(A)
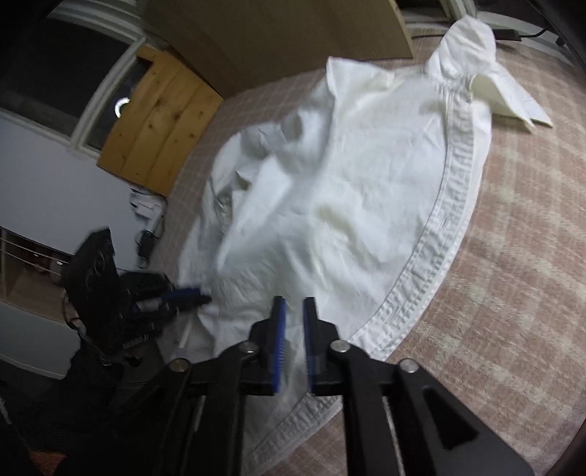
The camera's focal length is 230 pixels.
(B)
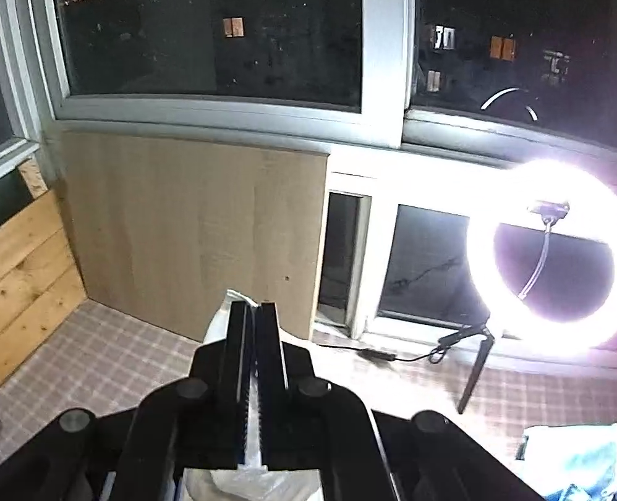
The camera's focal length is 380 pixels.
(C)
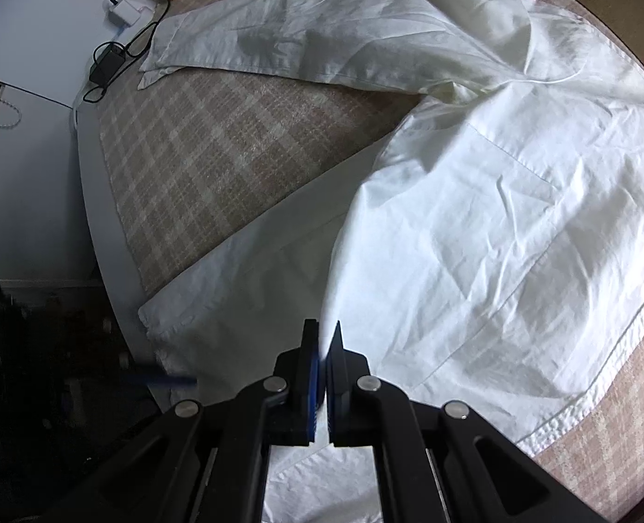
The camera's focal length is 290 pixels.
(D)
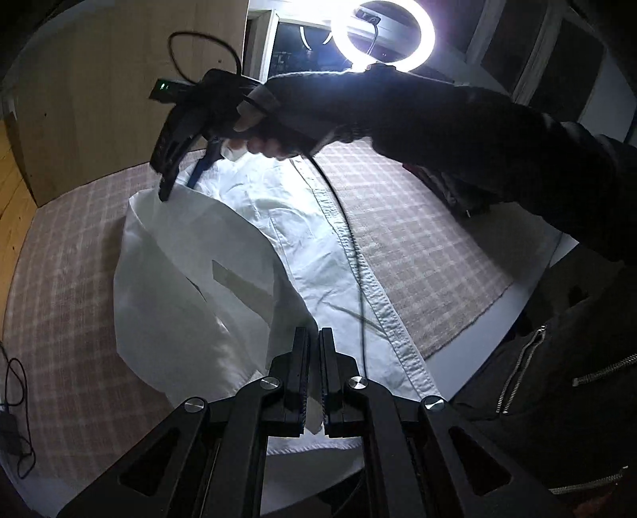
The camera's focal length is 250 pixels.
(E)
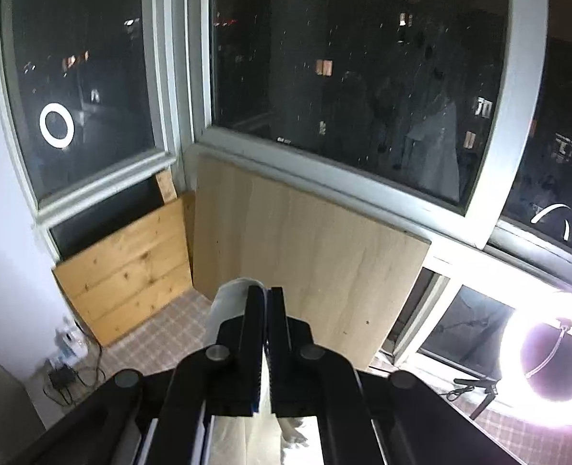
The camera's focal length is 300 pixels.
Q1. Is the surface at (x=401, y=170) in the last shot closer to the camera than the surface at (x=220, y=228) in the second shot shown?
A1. yes

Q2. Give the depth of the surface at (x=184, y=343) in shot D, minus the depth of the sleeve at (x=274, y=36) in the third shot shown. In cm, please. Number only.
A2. 4.8

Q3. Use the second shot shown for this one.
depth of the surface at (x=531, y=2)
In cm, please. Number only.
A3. 37.0

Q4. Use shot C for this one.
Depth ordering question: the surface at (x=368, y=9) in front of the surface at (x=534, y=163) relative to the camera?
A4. no

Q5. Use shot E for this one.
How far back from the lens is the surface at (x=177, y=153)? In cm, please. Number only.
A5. 78.2

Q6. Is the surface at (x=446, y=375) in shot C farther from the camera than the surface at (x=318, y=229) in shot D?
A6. no

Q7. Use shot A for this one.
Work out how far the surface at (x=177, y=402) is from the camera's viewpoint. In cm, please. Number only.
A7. 4.9

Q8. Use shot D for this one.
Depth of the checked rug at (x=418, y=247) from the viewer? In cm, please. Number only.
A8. 41.5

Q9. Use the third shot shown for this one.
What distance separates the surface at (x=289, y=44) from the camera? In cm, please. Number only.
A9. 18.2

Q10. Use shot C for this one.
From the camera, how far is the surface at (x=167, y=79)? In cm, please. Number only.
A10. 24.4

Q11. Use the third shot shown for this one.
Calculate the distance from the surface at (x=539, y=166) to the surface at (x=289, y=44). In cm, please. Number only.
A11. 20.2

